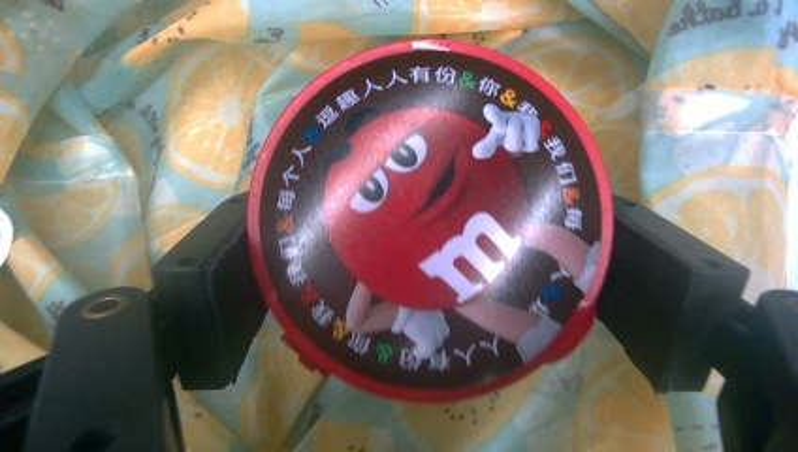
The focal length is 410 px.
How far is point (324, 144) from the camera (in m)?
0.066
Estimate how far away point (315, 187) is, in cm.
6.6
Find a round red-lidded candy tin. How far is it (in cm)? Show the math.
Location: (430, 213)
Opposite edges: (265, 300), (592, 141)
Size in the image = sqrt((592 - 265)^2 + (300 - 141)^2) = 364 px
Physical size: about 5.8 cm
Depth = focal length * physical size / size in the image = 410 * 5.8 / 364 = 6.5 cm
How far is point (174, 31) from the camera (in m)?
0.115
